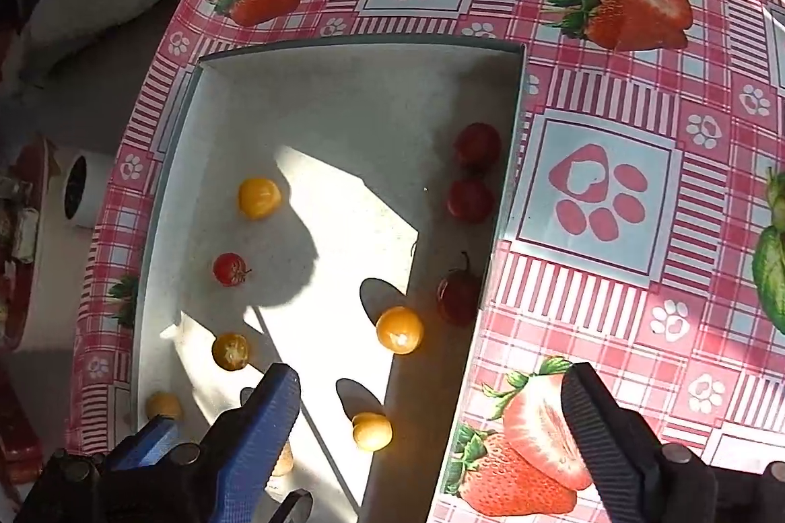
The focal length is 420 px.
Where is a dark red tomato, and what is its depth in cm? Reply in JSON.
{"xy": [479, 147], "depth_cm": 18.1}
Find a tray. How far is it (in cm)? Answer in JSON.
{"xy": [355, 122], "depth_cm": 21.8}
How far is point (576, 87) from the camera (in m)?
0.187
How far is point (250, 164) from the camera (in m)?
0.239
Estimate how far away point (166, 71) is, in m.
0.229
